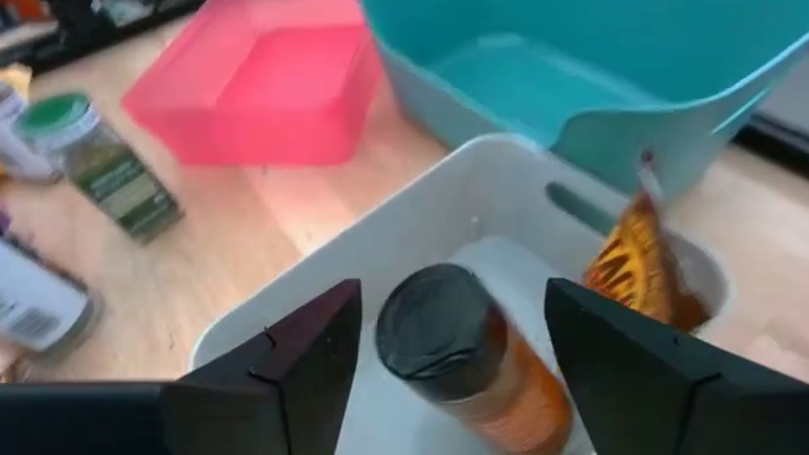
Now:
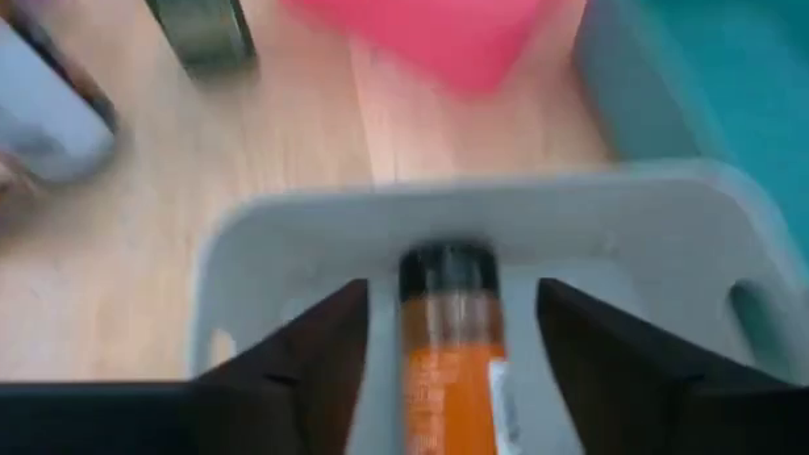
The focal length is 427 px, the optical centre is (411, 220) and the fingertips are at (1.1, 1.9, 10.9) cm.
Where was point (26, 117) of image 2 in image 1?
[24, 301]
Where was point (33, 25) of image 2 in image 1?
[18, 238]
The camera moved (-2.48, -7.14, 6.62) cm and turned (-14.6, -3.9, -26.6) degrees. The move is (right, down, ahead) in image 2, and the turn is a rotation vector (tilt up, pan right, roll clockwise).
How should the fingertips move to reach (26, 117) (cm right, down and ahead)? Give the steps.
Match in image 1: (24, 301)
Lens distortion: small
Without the rotation = (24, 301) rotated by (14.6, 3.9, 26.6) degrees = (90, 23)
Shift in y = 23 - 117 = -94 px
Pixels from centre = 23 - 220 = -197 px
Depth = (focal length · move down - pixels from centre · move ahead) / shift = (427 · (-7.14) - (-197) · 6.62) / (-94) = (-3048.78 - (-1304.14)) / (-94) = -1744.64 / (-94) = 18.6 cm
Right of the camera ≈ -17.0 cm
Down from the camera ≈ -4.5 cm
From the fingertips = (right, down, depth) - fingertips = (-17.0, -4.5, 18.6) - (1.1, 1.9, 10.9) = (-18.1, -6.4, 7.7) cm
Between the fingers? no
